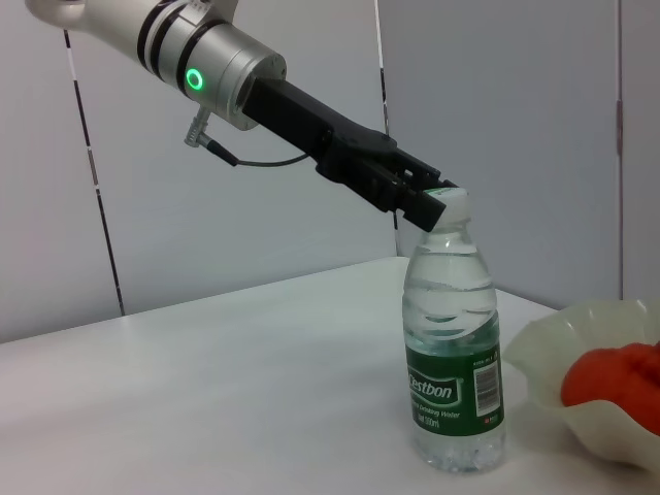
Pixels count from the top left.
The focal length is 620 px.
Along the camera's viewing axis, the bottle near (456, 350) is 0.373 m out.
The camera is separated from point (369, 90) by 0.889 m.
Depth comparison of point (426, 386) and point (182, 410): the farther is point (182, 410).
The z-distance from the camera to point (500, 271) is 0.736 m.
A string stretched from point (543, 454) to the bottle near (456, 350) would measure 0.107 m.
Point (279, 262) lies at roughly 0.898 m from the camera.
